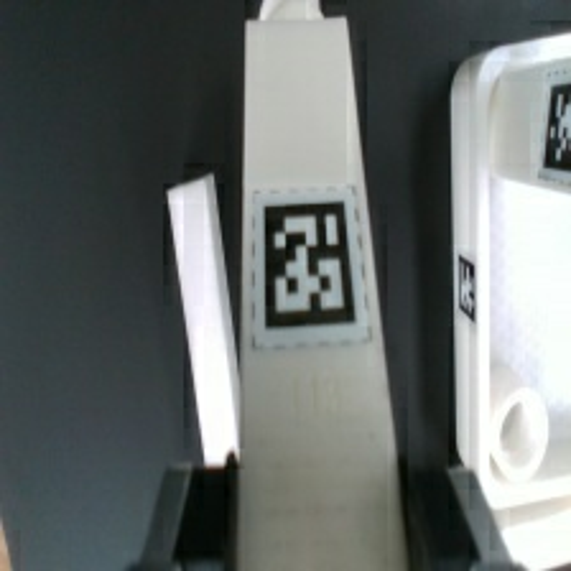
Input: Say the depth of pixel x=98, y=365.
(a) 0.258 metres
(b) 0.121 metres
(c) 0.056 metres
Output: a
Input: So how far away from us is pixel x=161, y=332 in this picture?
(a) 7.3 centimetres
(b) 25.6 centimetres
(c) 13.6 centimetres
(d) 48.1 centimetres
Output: b
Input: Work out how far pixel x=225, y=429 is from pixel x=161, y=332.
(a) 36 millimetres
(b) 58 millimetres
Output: b
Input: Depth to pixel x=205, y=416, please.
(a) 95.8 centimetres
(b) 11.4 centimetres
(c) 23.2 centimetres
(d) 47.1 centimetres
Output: c
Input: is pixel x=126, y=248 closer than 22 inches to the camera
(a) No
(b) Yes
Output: b
